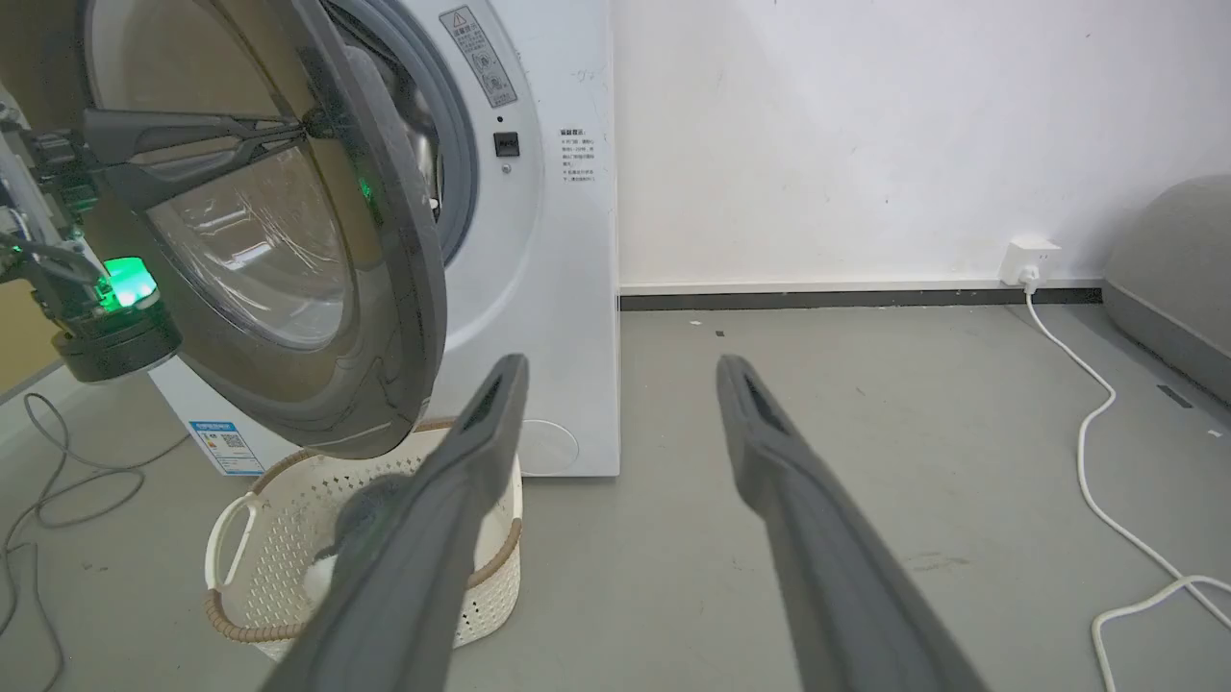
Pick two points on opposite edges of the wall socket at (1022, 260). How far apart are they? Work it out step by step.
True size ~ 9.9 cm
Endpoints: (1006, 254), (1051, 271)
Apparent size = sqrt((1051 - 1006)**2 + (271 - 254)**2) = 48 px
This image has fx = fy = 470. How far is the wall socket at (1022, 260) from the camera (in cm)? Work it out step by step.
Distance = focal length * true size / apparent size = 470 * 9.9 / 48 = 96.9 cm
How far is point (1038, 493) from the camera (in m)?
0.652
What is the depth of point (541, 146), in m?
0.427
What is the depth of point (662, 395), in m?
0.864
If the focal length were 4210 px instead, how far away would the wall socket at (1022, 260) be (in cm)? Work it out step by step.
Distance = focal length * true size / apparent size = 4210 * 9.9 / 48 = 868.3 cm
